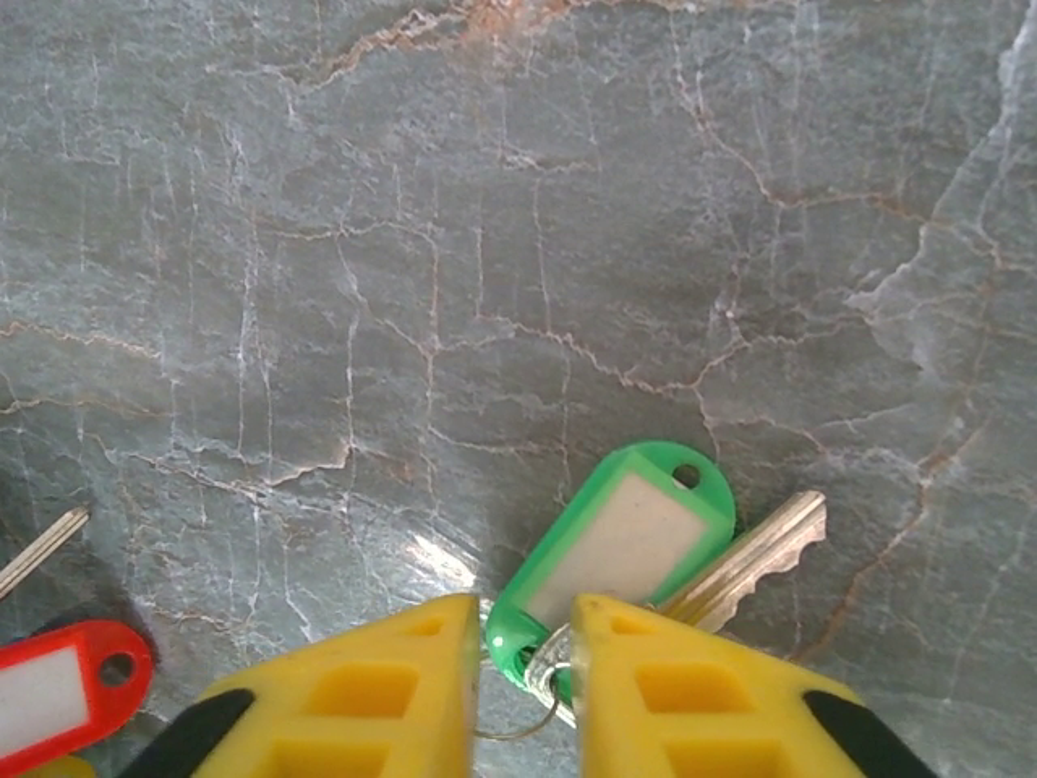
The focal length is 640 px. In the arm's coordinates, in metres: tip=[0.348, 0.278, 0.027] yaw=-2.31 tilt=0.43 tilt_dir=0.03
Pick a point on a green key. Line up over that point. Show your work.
Green key: at (624, 542)
Going straight down, the gripper lands at: (537, 605)
Gap right in the picture ~ 0.013 m
Gap up in the picture ~ 0.011 m
Picture right, in the arm's axes = (cos(yaw), sin(yaw)) = (cos(-2.31), sin(-2.31)) = (-0.674, -0.739)
Picture up, in the arm's axes = (-sin(yaw), cos(yaw)) = (0.739, -0.674)
Move = gap right * picture right + gap up * picture up = 0.013 * (-0.674, -0.739) + 0.011 * (0.739, -0.674) = (-0.001, -0.017) m
Target = tip + move = (0.348, 0.278) + (-0.001, -0.017) = (0.347, 0.261) m
Length of the move = sqrt((-0.001)**2 + (-0.017)**2) = 0.017 m
Lined up already (within 0.02 m)? 0.017 < 0.02, so yes
